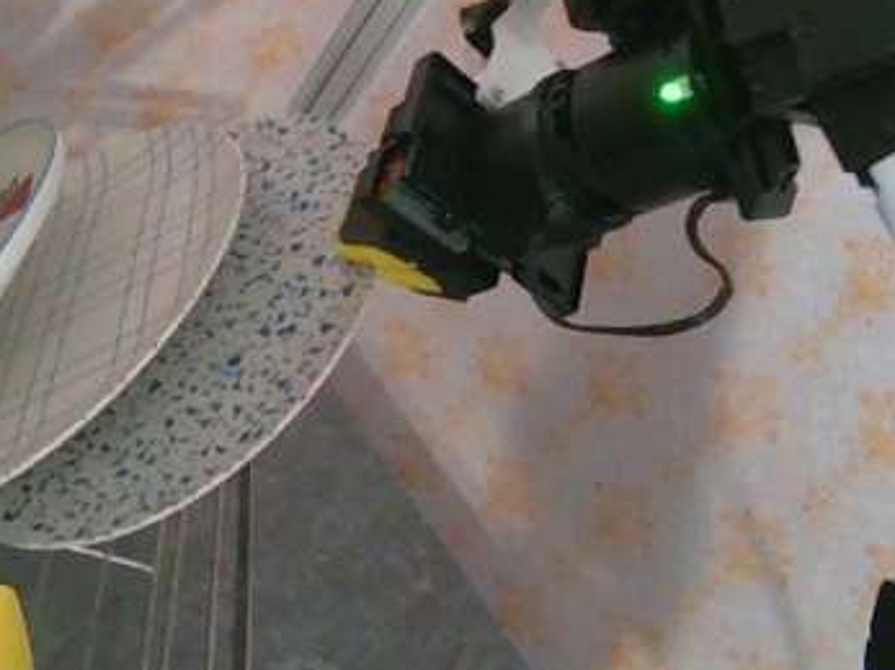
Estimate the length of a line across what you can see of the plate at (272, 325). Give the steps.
Real size ≈ 21.9 cm
Edges: (70, 545), (357, 147)
Apparent size = √((357 - 70)² + (545 - 147)²) = 491 px
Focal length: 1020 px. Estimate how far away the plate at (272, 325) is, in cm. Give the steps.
Distance from the camera = focal length × real size / apparent size = 1020 × 21.9 / 491 = 45.5 cm
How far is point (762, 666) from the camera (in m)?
0.66
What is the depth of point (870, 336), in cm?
61.1
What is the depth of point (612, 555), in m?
0.73
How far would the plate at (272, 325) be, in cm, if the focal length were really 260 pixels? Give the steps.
Distance from the camera = focal length × real size / apparent size = 260 × 21.9 / 491 = 11.6 cm
